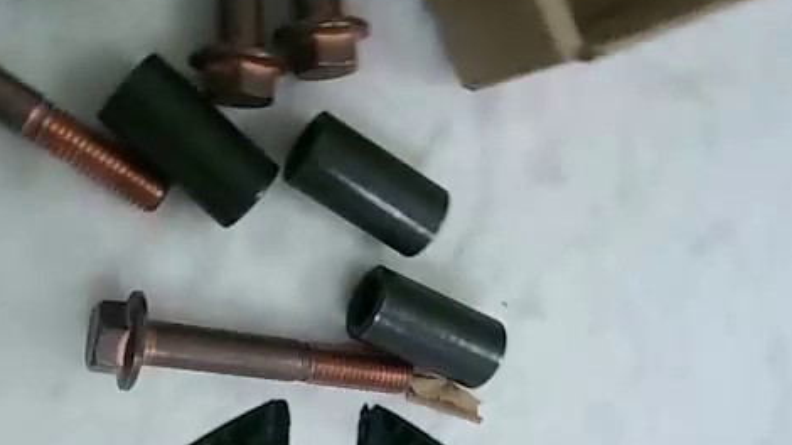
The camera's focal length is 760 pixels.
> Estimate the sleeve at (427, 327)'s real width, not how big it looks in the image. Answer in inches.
0.7 in
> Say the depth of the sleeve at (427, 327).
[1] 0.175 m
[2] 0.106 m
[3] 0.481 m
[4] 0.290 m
1
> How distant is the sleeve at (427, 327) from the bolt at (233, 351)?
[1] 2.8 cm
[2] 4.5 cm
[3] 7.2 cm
2
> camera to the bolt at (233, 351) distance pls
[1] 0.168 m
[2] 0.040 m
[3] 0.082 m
1
